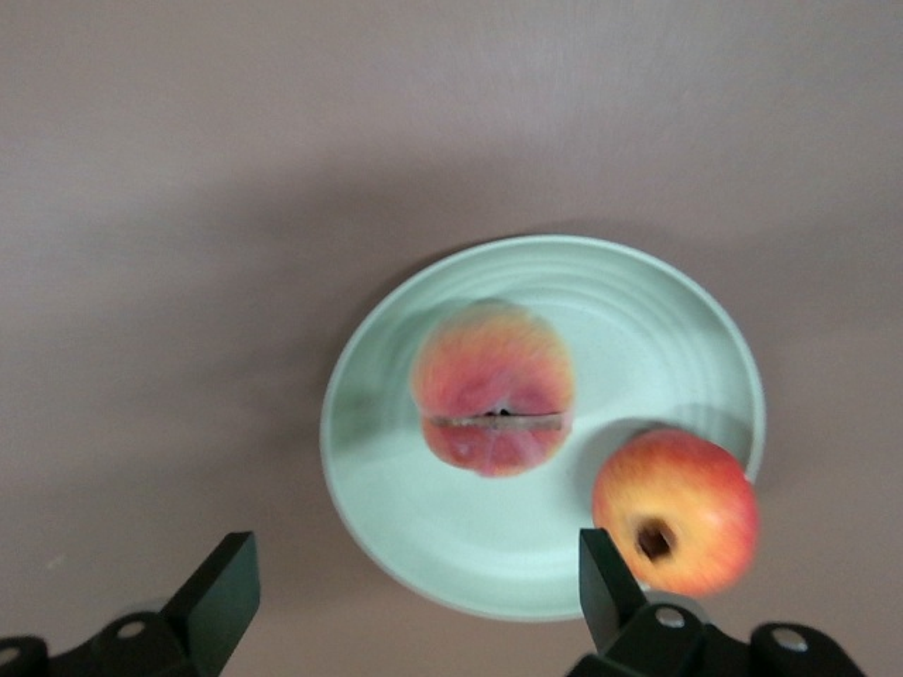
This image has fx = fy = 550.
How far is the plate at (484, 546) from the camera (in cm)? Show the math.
Physical size ≈ 23.3 cm
Edges: (363, 549), (699, 286)
Size in the image = √((699 - 363)² + (549 - 286)²) = 427 px
Depth = focal length × physical size / size in the image = 550 × 23.3 / 427 = 30.0 cm
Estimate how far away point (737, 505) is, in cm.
24.5
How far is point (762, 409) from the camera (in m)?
0.282
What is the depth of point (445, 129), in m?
0.255
